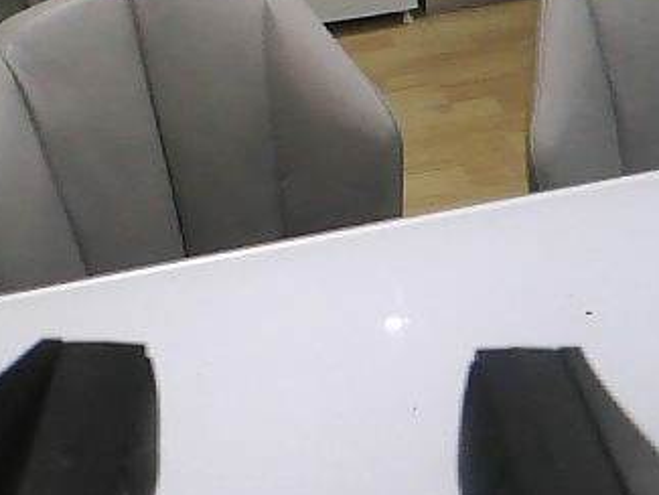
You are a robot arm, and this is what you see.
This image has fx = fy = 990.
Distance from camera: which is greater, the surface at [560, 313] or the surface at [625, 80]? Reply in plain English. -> I'd go with the surface at [625, 80].
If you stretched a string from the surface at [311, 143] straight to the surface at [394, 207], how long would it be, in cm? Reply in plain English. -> That's roughly 12.0 cm.
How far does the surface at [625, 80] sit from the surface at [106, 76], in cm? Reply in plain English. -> Around 57.8 cm.
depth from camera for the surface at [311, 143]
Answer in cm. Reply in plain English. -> Close to 112.5 cm.
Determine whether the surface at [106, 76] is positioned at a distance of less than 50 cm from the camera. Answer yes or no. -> No
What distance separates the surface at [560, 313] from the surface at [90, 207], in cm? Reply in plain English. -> Straight line: 58.4 cm.
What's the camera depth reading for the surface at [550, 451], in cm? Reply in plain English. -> The depth is 9.5 cm.
